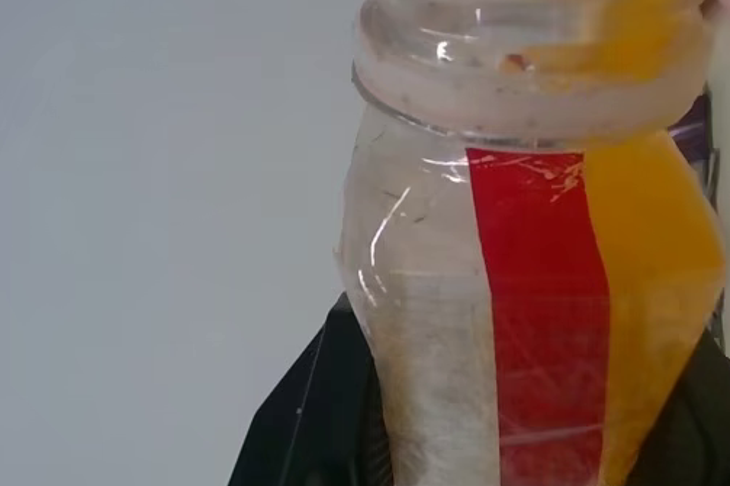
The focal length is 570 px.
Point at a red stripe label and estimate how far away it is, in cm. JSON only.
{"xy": [542, 357], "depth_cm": 6.0}
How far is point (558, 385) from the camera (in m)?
0.062
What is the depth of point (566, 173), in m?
0.063
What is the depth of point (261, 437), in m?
0.060
